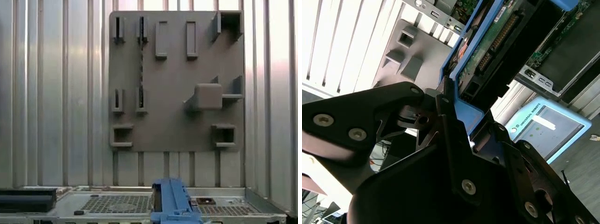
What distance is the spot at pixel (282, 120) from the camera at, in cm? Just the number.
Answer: 47.8
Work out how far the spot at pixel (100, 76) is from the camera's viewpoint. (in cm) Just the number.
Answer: 48.6
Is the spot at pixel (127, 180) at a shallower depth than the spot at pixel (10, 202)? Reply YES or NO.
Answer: NO
